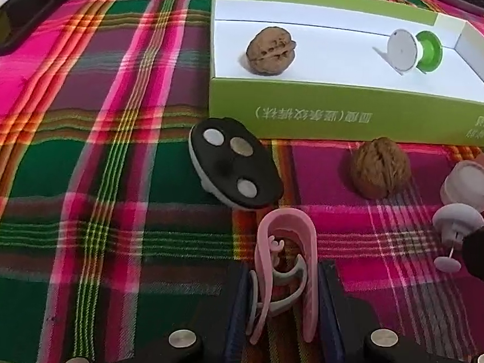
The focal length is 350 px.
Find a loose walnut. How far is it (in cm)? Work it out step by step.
Pixel: (379, 168)
Edge pixels: (350, 180), (408, 157)
Apparent size = √((408 - 350)² + (180 - 157)²) = 62 px
Physical size ≈ 2.9 cm
Distance from the camera = focal length × physical size / apparent size = 350 × 2.9 / 62 = 16.4 cm
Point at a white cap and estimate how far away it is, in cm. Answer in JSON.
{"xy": [468, 188], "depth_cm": 15.6}
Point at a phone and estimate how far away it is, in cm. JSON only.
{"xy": [22, 14], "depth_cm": 22.9}
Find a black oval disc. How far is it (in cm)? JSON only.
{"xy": [234, 171], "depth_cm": 13.8}
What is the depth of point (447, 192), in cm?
16.5
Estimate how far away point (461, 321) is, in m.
0.126
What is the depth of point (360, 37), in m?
0.276
